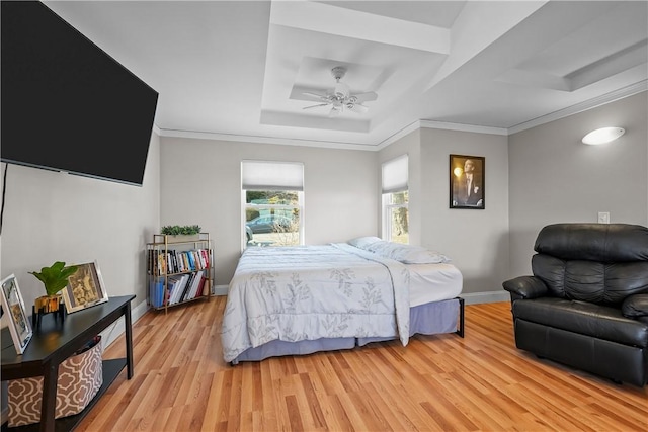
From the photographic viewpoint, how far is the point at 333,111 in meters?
3.06

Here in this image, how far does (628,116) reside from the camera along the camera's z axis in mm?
2746

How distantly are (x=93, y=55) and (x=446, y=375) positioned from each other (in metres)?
3.01

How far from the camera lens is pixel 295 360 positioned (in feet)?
7.58

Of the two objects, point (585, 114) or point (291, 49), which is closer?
point (291, 49)

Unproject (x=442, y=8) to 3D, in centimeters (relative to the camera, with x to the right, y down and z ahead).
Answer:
(90, -156, 217)

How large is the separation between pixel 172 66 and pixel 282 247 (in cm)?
235

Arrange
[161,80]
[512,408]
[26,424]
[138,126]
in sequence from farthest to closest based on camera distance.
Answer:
[161,80] → [138,126] → [512,408] → [26,424]

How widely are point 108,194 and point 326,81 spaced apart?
2409 millimetres

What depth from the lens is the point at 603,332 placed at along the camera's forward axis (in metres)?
1.96

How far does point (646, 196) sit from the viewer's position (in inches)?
103

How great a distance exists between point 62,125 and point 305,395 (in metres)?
2.05

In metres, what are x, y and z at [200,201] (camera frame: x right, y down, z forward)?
(-1.81, -0.21, 4.23)

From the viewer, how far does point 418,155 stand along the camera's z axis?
12.3 feet

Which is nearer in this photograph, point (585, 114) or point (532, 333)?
point (532, 333)

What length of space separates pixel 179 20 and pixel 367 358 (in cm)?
277

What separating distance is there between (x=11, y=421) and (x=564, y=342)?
3.39 meters

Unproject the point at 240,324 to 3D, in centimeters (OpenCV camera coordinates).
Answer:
(-63, 82, 218)

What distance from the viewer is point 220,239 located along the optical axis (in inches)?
168

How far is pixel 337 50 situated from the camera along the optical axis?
238cm

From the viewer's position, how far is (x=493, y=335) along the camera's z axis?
2.80 metres

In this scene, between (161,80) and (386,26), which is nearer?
(386,26)

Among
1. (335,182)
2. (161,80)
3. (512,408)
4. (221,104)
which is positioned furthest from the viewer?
(335,182)
